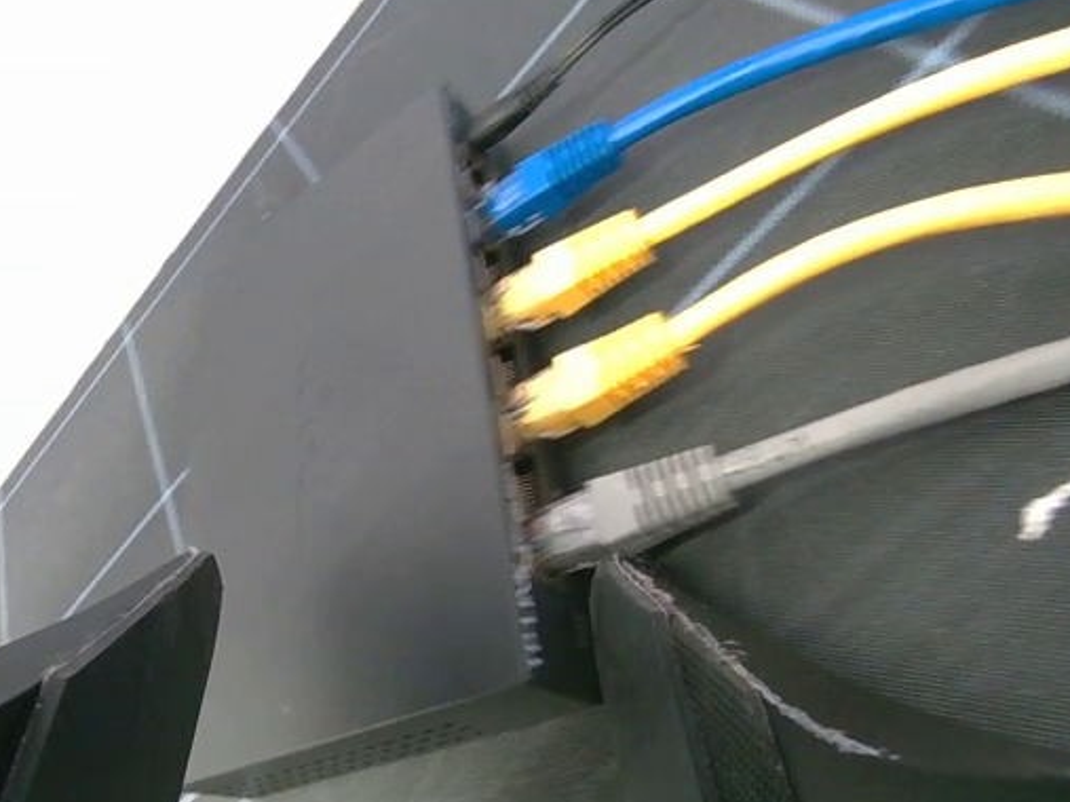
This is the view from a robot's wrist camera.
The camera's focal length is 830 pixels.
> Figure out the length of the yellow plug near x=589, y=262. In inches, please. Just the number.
1.4
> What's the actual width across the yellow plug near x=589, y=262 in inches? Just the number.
0.6
